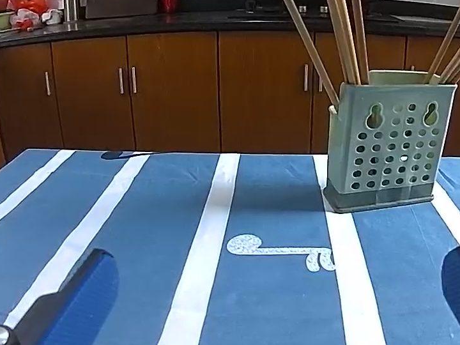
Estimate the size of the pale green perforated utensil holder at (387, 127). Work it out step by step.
True span ~ 15.6 cm
Edges: (384, 206), (395, 71)
Apparent span = sqrt((395 - 384)**2 + (206 - 71)**2) = 135 px
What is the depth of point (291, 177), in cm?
50.2
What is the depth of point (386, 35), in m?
1.495
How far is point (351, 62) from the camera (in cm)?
35.3
